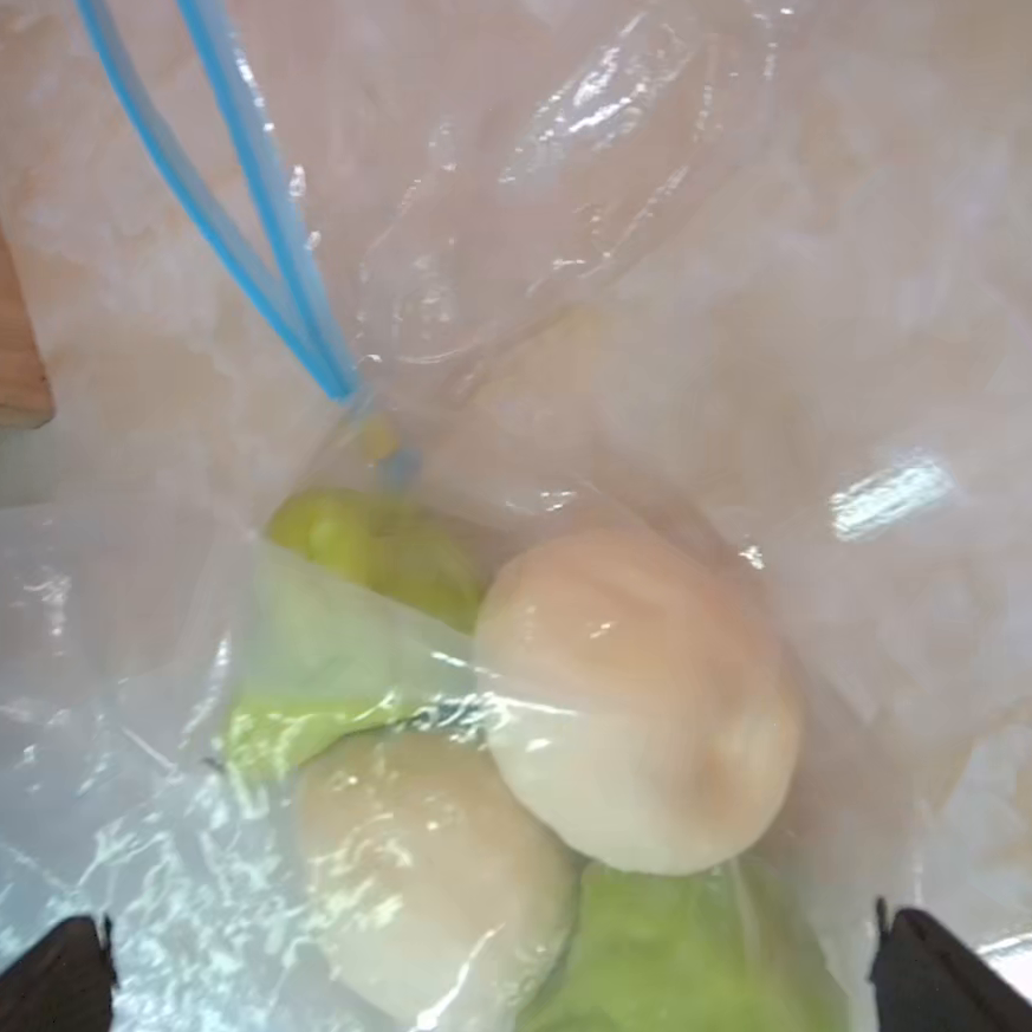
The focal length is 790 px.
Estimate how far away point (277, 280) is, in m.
0.29
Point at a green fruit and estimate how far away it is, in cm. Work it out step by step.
Location: (686, 1019)
Opposite edges: (558, 967), (849, 1029)
Size in the image = sqrt((849 - 558)^2 + (1029 - 967)^2) = 298 px
True size: about 7.5 cm
Distance from the camera = focal length * true size / size in the image = 790 * 7.5 / 298 = 19.9 cm
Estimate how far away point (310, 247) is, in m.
0.29
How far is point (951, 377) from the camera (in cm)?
21.7
